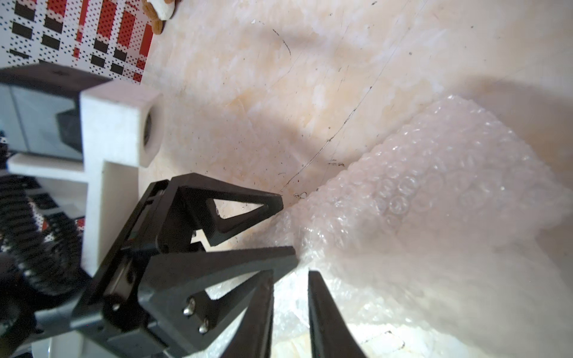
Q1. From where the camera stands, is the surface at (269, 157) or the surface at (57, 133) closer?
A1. surface at (57, 133)

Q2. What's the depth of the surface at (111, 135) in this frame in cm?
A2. 8.3

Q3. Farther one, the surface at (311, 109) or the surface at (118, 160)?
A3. surface at (311, 109)

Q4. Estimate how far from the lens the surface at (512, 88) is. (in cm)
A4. 12.4

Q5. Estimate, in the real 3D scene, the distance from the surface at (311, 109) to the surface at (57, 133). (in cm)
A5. 17.6

